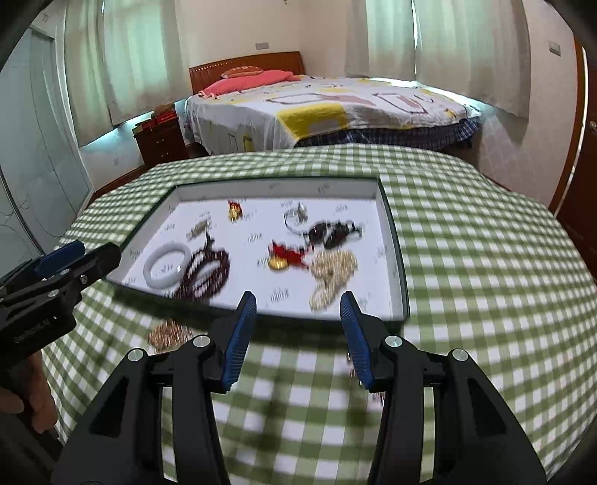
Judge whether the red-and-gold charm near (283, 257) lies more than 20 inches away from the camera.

No

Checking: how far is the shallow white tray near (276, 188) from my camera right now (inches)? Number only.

13.0

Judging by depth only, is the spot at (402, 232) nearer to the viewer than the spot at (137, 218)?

Yes

